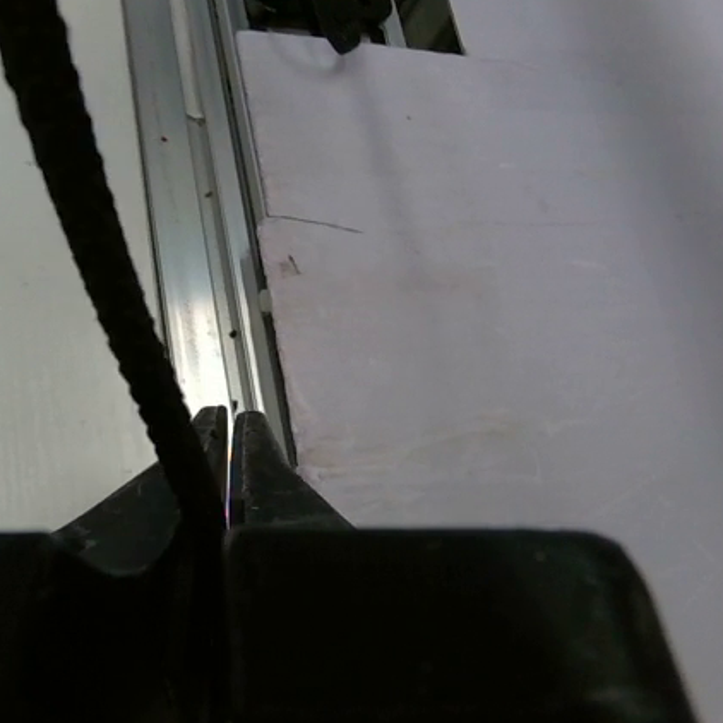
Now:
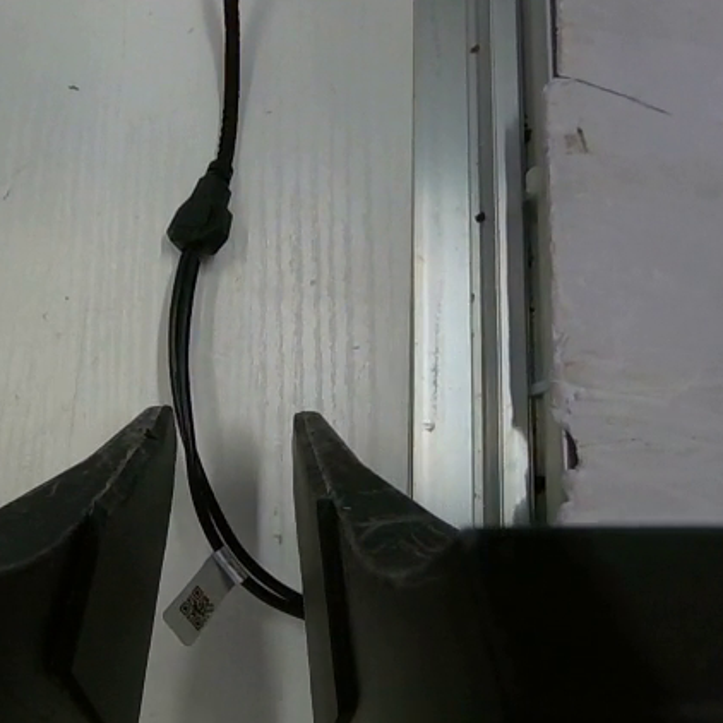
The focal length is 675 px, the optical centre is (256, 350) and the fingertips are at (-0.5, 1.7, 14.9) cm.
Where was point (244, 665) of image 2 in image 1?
out of view
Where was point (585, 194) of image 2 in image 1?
[302, 308]
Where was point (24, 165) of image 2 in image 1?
out of view
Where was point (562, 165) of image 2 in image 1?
[280, 288]
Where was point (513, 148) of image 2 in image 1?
[248, 272]
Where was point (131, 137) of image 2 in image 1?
out of view
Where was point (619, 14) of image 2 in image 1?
[309, 160]
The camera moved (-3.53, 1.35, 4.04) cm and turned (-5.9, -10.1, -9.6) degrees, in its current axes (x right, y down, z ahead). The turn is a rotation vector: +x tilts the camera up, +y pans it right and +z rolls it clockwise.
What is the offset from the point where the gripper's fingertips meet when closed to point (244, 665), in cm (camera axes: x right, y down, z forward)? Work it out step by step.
In image 1: out of view, so can't triangulate
Depth ≈ 17.5 cm
Right of the camera = (x - centre x) × depth / focal length = (244 - 256) × 17.5 / 675 = -0.3 cm
Down from the camera = (y - centre y) × depth / focal length = (665 - 350) × 17.5 / 675 = 8.2 cm
From the fingertips = (right, down, depth) - fingertips = (-0.3, 8.2, 17.5) - (-0.5, 1.7, 14.9) = (0.2, 6.5, 2.6) cm
Would the fingertips close on that exact spot? no
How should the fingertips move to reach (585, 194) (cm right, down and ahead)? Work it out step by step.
In image 1: (302, 308)
Lens distortion: small
With the camera's turn undone = (302, 308) rotated by (5.9, 10.1, 9.6) degrees = (438, 254)
Parallax in x = 438 - 585 = -147 px
Pixels from centre = 438 - 256 = 182 px
Depth = (focal length × move right - pixels from centre × move ahead) / parallax = (675 × (-3.53) - 182 × 4.04) / (-147) = (-2382.75 - 735.28) / (-147) = -3118.03 / (-147) = 21.2 cm
Right of the camera = (x - centre x) × depth / focal length = (585 - 256) × 21.2 / 675 = 10.3 cm
Down from the camera = (y - centre y) × depth / focal length = (194 - 350) × 21.2 / 675 = -4.9 cm
From the fingertips = (right, down, depth) - fingertips = (10.3, -4.9, 21.2) - (-0.5, 1.7, 14.9) = (10.8, -6.6, 6.3) cm
Would the fingertips close on that exact spot? no
